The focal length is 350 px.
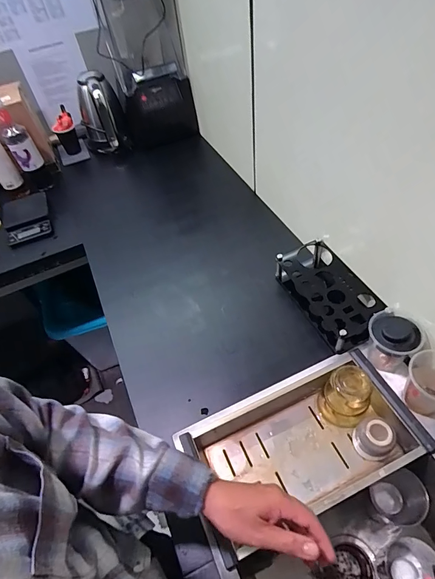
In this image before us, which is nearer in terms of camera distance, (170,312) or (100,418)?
(100,418)

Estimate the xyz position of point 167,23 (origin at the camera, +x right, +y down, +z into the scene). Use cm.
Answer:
(-15.9, -84.3, 110.4)

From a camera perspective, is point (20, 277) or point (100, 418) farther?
point (20, 277)

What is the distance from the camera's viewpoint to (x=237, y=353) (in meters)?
0.756

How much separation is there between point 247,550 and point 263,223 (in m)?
0.740

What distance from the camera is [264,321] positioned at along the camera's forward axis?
2.599 feet

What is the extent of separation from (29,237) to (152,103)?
2.171 feet

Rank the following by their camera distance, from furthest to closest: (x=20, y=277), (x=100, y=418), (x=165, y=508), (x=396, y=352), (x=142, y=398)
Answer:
1. (x=20, y=277)
2. (x=142, y=398)
3. (x=396, y=352)
4. (x=100, y=418)
5. (x=165, y=508)

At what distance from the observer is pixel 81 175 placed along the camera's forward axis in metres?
1.252

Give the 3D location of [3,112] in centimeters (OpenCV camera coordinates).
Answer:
(-58.3, -48.3, 95.1)

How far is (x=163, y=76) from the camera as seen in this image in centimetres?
118.4

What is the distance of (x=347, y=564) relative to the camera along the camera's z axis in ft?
2.274

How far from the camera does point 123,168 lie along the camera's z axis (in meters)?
1.222

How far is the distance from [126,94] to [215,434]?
109.6 centimetres

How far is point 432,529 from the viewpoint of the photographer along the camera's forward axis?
2.397 ft

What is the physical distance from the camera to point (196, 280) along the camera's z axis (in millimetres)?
867

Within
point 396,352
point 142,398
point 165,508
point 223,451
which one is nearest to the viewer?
point 165,508

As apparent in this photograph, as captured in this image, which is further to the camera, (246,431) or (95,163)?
(95,163)

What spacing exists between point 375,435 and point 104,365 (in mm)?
1433

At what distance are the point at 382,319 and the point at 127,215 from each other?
0.765m

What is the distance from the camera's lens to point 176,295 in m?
0.843

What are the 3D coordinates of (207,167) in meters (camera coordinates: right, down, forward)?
(-0.036, -0.437, 1.242)

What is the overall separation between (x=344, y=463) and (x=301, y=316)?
0.307 meters
